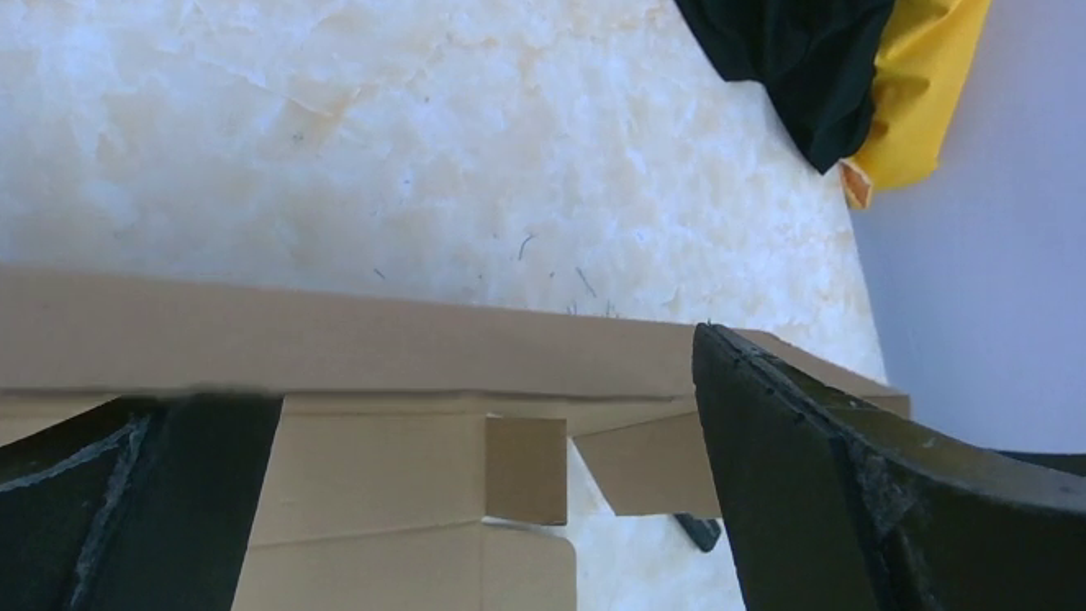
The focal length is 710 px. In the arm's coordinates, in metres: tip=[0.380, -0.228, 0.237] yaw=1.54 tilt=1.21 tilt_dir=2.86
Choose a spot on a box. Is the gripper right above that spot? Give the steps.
Box: pixel (366, 493)
Spot straight below the gripper: (216, 393)
Error right in the image ~ 0.080 m
Error up in the image ~ -0.047 m
Image right, in the arm's axes = (cos(yaw), sin(yaw)) = (cos(1.54), sin(1.54)) = (0.031, 1.000)
Image up, in the arm's axes = (-sin(yaw), cos(yaw)) = (-1.000, 0.031)
Move = error right * image right + error up * image up = 0.080 * (0.031, 1.000) + (-0.047) * (-1.000, 0.031) = (0.049, 0.079) m
Goal = tip + move = (0.380, -0.228) + (0.049, 0.079) = (0.429, -0.149) m
Length of the move = sqrt(0.049**2 + 0.079**2) = 0.093 m
Lined up (within 0.02 m)? 0.093 >= 0.02, so no
